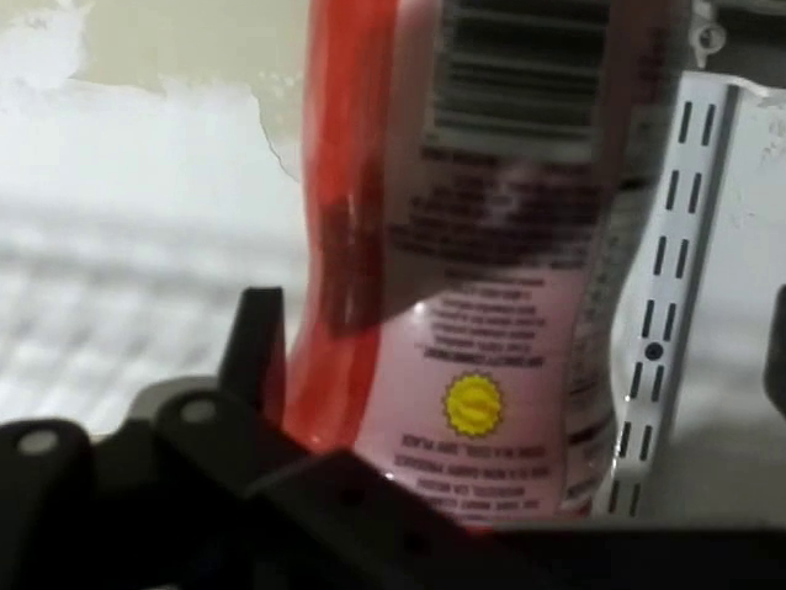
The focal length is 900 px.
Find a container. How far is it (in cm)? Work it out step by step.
Location: (490, 219)
Edge pixels: (304, 205), (638, 235)
Size in pixels = sqrt((638 - 304)**2 + (235 - 205)**2) = 335 px
Real size ~ 6.1 cm
Depth = focal length * real size / size in pixels = 900 * 6.1 / 335 = 16.4 cm
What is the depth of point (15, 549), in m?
0.09
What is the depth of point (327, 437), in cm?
17.0
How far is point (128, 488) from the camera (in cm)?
11.1
